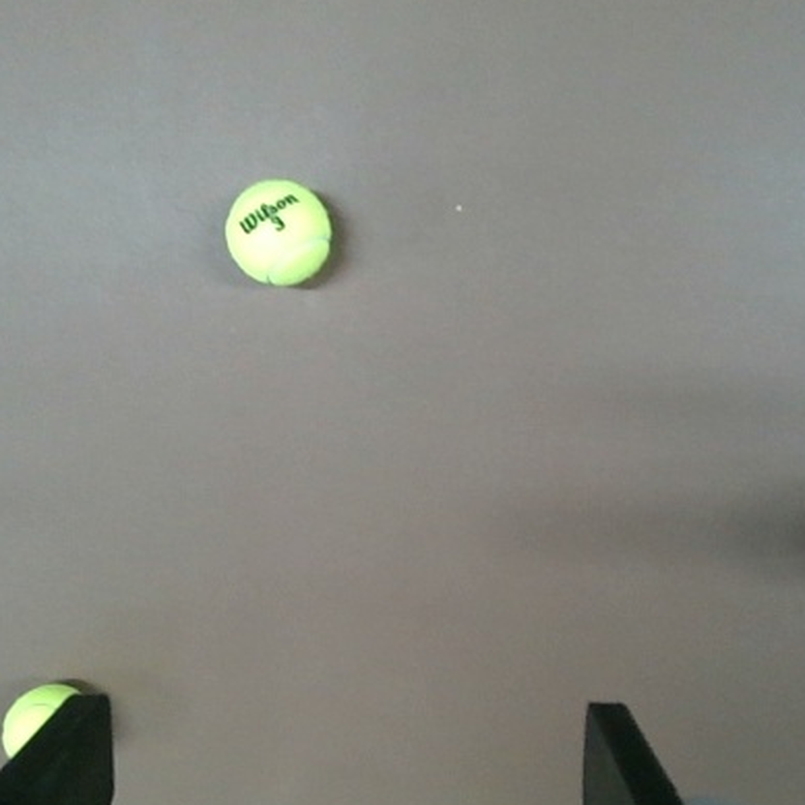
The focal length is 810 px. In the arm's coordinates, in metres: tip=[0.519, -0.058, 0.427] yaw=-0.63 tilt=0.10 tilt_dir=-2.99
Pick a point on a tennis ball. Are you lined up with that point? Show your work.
Tennis ball: pixel (280, 232)
Going straight down, the gripper lands at: (427, 435)
Offset right in the image ~ -0.088 m
Offset up in the image ~ 0.141 m
Image right, in the arm's axes = (cos(yaw), sin(yaw)) = (cos(-0.63), sin(-0.63)) = (0.808, -0.589)
Image up, in the arm's axes = (-sin(yaw), cos(yaw)) = (0.589, 0.808)
Move = offset right * image right + offset up * image up = -0.088 * (0.808, -0.589) + 0.141 * (0.589, 0.808) = (0.012, 0.166) m
Goal = tip + move = (0.519, -0.058) + (0.012, 0.166) = (0.531, 0.108) m
Distance to move = sqrt(0.012**2 + 0.166**2) = 0.166 m
Lined up (within 0.02 m)? 0.166 >= 0.02, so no
